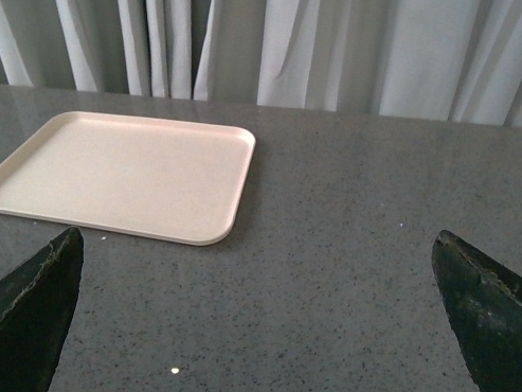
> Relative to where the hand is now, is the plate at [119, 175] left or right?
left
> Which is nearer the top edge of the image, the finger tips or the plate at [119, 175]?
the plate at [119, 175]
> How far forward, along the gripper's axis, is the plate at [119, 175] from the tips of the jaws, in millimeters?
359
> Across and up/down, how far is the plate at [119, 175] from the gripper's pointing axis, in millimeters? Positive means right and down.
[-139, 223]
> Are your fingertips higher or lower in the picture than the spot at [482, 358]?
higher
